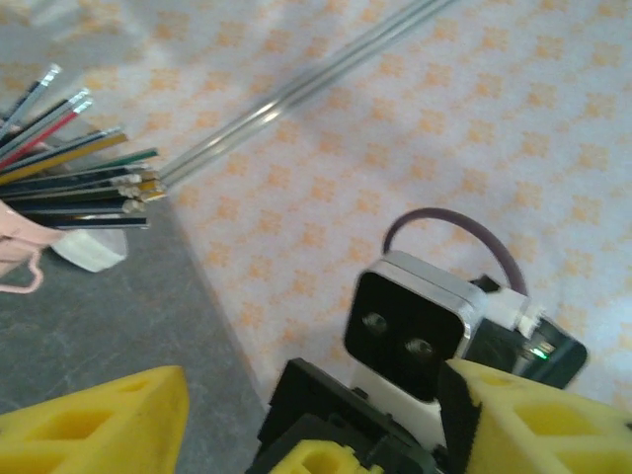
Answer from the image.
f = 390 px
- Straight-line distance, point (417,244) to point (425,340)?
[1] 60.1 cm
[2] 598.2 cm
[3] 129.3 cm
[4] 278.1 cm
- 1
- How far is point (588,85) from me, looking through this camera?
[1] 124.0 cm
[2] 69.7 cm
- 2
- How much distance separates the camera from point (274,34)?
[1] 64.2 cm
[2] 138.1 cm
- 1
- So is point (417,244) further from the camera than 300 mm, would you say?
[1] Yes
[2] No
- 1
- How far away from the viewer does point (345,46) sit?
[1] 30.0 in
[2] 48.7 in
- 1
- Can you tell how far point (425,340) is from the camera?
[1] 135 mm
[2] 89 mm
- 1
